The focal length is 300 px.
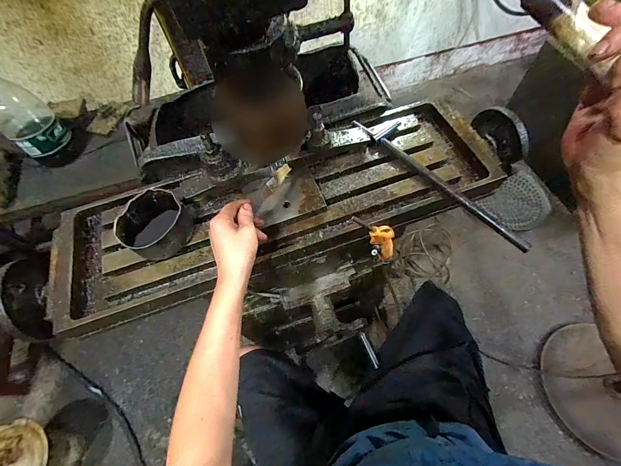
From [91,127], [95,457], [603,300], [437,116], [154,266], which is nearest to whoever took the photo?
[603,300]

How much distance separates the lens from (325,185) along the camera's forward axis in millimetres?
559

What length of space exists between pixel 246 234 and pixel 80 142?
1308mm

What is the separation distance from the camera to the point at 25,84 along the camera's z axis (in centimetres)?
133.7

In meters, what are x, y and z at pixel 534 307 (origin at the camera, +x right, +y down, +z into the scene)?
(0.984, 0.326, 1.326)

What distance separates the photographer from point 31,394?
1.261 m

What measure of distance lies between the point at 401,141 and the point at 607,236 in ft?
1.265

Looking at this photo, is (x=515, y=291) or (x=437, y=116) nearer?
(x=437, y=116)

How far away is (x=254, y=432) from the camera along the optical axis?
0.566 m

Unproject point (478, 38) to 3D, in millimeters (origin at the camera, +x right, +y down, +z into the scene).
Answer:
(979, -1135, 1760)

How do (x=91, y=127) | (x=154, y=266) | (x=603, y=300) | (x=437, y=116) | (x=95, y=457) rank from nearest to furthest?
1. (x=603, y=300)
2. (x=154, y=266)
3. (x=437, y=116)
4. (x=95, y=457)
5. (x=91, y=127)

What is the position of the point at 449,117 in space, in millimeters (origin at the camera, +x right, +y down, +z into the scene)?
(289, -240, 626)

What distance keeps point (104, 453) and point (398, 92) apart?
235.7cm

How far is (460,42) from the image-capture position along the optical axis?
177.4 centimetres

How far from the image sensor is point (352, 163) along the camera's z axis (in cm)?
58.3

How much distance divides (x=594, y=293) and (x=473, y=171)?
1.112 feet

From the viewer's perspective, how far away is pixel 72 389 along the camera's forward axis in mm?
1303

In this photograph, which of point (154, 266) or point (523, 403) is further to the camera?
point (523, 403)

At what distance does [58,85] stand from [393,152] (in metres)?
1.641

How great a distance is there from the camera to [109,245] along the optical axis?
54.3cm

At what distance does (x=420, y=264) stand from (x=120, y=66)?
64.82 inches

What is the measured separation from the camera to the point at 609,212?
0.862 ft
